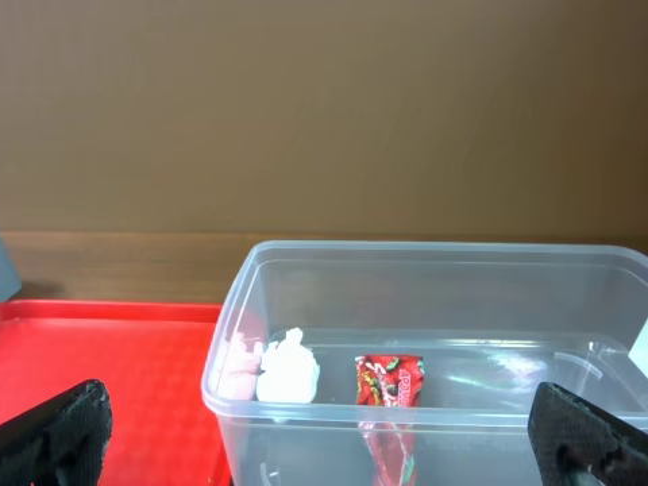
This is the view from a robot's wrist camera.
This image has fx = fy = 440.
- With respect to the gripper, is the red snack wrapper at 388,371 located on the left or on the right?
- Right, I think.
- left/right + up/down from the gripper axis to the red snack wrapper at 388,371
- Go 5.4 cm right and 17.2 cm down.
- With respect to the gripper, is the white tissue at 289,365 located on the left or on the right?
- Left, I think.
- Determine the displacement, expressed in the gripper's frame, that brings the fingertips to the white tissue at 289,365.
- Move the gripper 2.4 cm left, 15.1 cm down and 19.0 cm forward.
